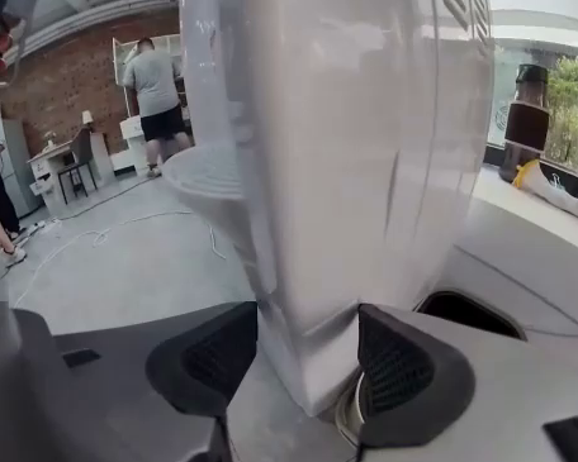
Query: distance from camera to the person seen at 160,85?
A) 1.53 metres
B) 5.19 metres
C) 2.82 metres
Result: A
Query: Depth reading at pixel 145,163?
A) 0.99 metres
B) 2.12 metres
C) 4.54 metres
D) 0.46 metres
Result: B
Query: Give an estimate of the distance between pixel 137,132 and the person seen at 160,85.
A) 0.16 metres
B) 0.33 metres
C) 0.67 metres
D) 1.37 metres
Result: C
